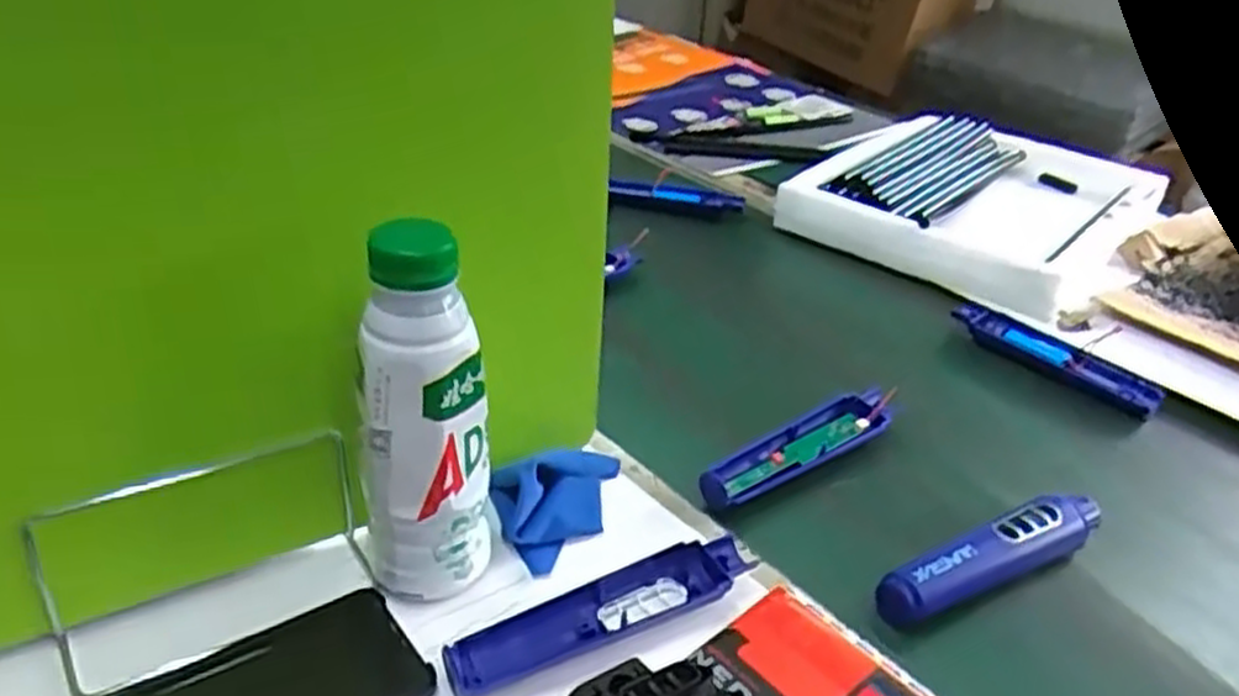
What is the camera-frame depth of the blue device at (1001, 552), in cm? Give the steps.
Edges: (877, 612), (1098, 504)
Physical size across the view ≈ 14.6 cm
Size in pixels = √((1098 − 877)² + (612 − 504)²) = 246 px
Focal length ≈ 930 px
Depth = focal length × physical size / size in pixels = 930 × 14.6 / 246 = 55.2 cm
